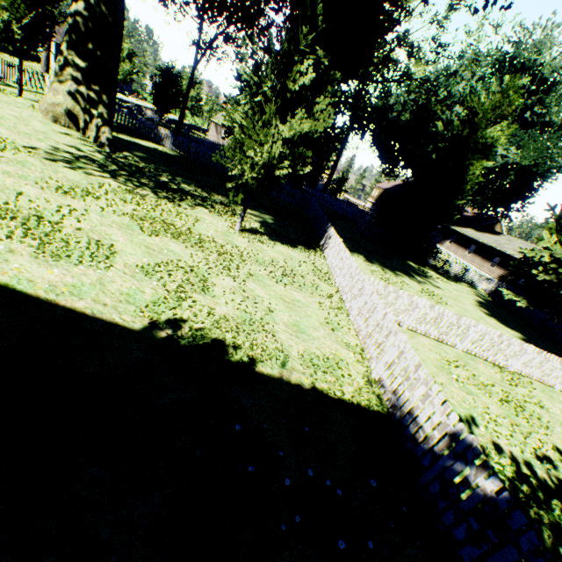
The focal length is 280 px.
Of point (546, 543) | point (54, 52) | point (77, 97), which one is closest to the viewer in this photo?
point (546, 543)

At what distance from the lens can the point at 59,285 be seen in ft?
16.6

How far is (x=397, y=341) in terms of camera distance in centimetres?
636

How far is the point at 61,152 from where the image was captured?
37.4ft

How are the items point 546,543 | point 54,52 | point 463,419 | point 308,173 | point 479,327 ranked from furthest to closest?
point 54,52 → point 308,173 → point 479,327 → point 463,419 → point 546,543

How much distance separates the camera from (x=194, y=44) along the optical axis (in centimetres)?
2616

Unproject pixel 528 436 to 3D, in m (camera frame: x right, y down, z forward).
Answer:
(6.46, 4.07, 7.34)

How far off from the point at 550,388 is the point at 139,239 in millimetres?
16333

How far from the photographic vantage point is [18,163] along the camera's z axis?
8.68 meters

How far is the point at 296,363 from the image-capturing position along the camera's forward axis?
596 cm

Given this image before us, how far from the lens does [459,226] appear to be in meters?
45.3

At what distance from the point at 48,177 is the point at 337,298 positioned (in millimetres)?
10135

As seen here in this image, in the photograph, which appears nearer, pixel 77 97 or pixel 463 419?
pixel 463 419

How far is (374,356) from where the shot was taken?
696 centimetres

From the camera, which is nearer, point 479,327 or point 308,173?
point 479,327

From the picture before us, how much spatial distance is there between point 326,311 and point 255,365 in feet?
13.2

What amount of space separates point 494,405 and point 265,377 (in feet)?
24.1

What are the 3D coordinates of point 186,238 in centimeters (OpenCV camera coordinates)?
(-301, -136, 897)

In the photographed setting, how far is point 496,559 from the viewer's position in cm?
322

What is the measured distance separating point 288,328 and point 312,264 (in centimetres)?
563

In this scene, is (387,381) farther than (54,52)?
No

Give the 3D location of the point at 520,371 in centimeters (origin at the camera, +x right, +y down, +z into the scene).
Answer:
(954, 362, 1120)

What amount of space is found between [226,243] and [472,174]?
23.1m
